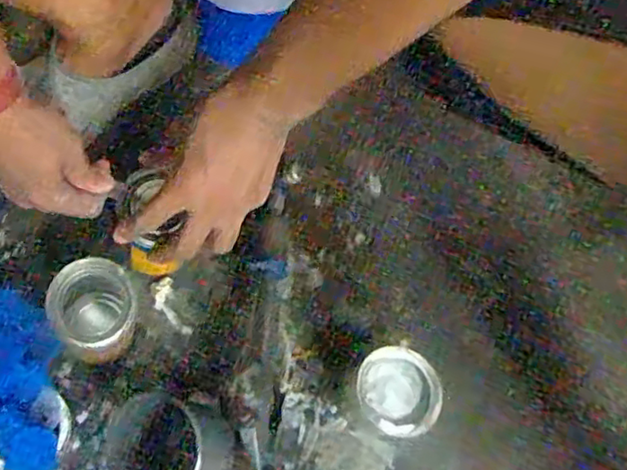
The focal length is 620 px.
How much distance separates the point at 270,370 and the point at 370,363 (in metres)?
0.095

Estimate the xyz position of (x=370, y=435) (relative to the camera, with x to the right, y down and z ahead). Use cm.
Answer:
(4.6, 18.8, 64.9)

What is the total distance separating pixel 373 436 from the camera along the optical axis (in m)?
0.649

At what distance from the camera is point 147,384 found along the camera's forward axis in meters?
0.606

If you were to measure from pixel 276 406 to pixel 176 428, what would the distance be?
97mm

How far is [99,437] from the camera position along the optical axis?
0.580 metres

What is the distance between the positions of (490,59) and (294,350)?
12.53 inches

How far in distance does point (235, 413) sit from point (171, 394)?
64 millimetres

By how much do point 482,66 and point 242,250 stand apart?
0.279 m

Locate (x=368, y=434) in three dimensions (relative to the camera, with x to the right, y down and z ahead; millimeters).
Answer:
(45, 188, 649)

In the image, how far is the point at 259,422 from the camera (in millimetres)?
620

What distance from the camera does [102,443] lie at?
1.904 ft

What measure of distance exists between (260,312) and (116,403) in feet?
0.541

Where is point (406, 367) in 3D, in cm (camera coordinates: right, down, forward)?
(7.5, 11.5, 60.8)

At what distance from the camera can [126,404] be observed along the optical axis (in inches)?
23.46

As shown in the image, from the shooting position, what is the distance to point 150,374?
23.94 inches

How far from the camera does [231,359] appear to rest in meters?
0.625

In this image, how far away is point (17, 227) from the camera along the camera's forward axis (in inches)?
21.56
